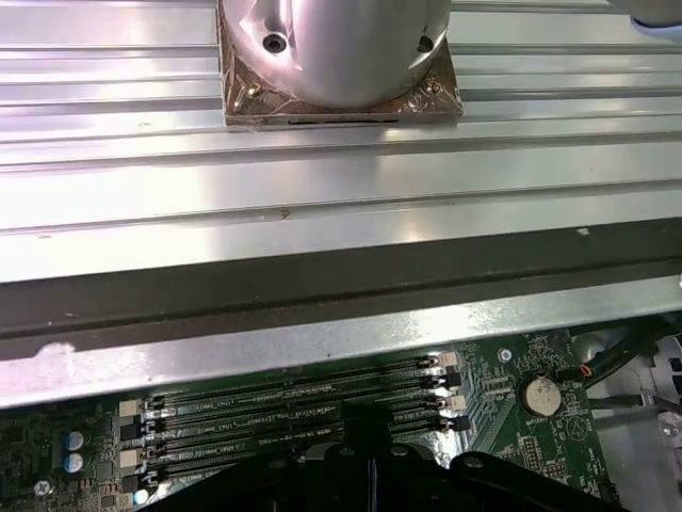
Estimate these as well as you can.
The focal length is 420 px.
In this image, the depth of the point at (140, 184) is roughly 24.2cm.
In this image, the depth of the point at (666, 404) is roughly 24.7cm.
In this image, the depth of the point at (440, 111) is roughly 28.1cm.
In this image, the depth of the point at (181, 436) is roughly 19.6cm.
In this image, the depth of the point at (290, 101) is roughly 26.7cm.
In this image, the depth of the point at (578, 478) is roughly 22.2cm.
